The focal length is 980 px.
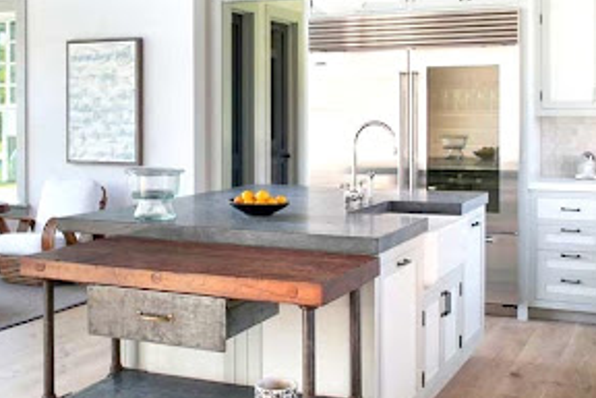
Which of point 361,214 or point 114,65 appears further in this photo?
point 114,65

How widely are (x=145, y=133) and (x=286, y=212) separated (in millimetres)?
3964

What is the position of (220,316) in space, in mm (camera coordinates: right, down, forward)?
(-246, 366, 3082)

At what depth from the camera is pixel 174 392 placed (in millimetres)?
3664

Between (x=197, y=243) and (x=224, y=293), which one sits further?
(x=197, y=243)

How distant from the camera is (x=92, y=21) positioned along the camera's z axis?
813 centimetres

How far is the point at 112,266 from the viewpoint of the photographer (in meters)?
3.25

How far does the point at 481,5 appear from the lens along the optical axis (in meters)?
6.40

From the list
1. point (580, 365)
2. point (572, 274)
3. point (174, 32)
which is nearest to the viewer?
point (580, 365)

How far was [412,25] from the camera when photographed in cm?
652

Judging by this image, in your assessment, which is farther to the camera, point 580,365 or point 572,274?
point 572,274

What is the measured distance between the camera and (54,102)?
329 inches

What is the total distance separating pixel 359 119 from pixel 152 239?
10.0ft

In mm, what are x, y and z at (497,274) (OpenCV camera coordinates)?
(1270, 479, 6487)

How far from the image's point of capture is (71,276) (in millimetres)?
3278

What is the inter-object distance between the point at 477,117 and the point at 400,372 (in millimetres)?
2844

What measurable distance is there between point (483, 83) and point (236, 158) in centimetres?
276

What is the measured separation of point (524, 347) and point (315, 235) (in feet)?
8.49

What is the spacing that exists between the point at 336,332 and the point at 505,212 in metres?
2.97

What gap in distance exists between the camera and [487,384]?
4967 mm

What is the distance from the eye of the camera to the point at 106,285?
3.26 metres

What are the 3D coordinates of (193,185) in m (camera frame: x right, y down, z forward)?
(-0.85, -0.11, 7.86)

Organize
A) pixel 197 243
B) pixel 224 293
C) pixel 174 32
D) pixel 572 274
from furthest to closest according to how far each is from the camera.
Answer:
pixel 174 32, pixel 572 274, pixel 197 243, pixel 224 293
